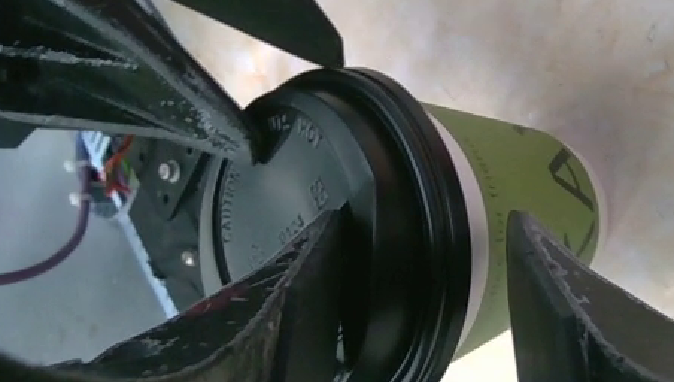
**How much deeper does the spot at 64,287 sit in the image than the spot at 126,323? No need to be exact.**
3 in

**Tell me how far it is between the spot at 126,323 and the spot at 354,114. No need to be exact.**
15 in

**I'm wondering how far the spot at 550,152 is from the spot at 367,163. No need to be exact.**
3 in

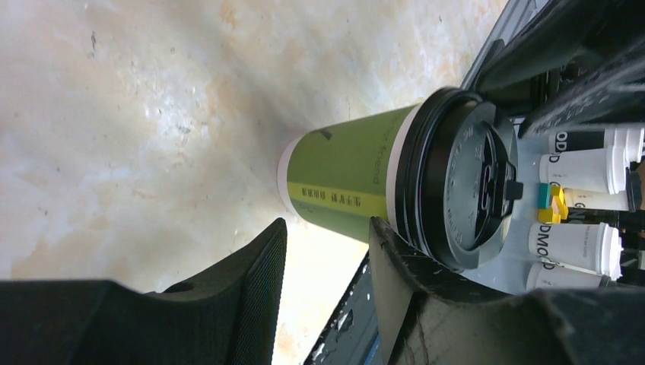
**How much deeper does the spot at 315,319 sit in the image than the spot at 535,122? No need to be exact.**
4 in

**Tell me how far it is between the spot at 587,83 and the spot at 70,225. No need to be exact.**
9 in

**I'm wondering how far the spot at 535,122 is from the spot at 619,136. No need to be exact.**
26 in

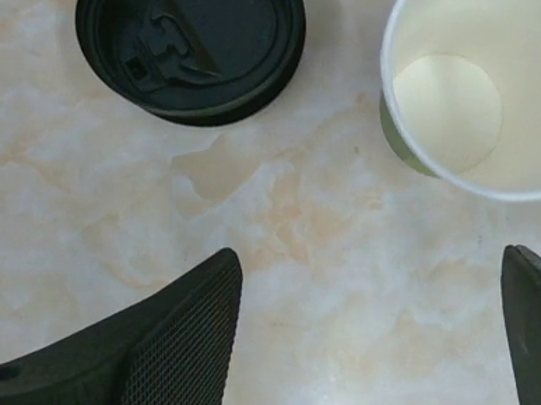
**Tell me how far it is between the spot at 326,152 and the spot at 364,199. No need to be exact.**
1 in

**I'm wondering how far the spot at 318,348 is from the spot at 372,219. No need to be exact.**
3 in

